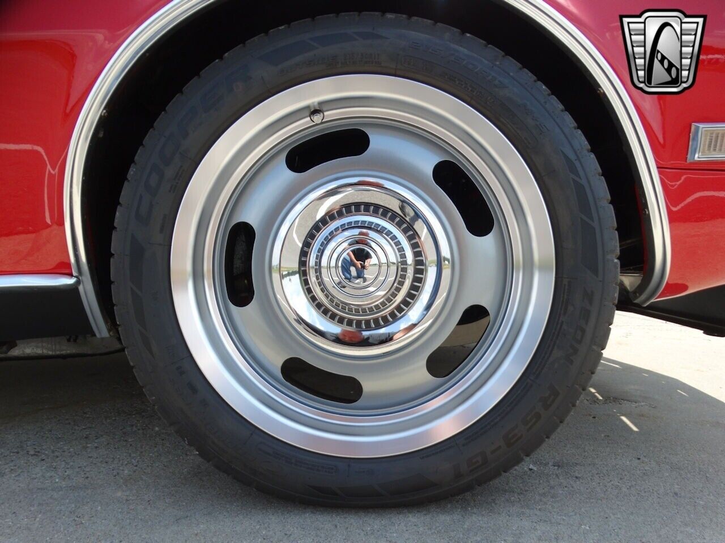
> narrower than 70cm, the silver steel wheel seen at column 391, row 281? True or false?
true
> Does the hubcap center cap measure less than 10cm from side to side? True or false?
false
> To pick up the black tire, how wide is it across in cm? Tell me briefly.
It's about 62.5cm across.
> What distance separates the hubcap center cap seen at column 359, row 264 from the black tire seen at column 456, row 79 in cm? Tell me briefly.
Roughly 26.2cm in a straight line.
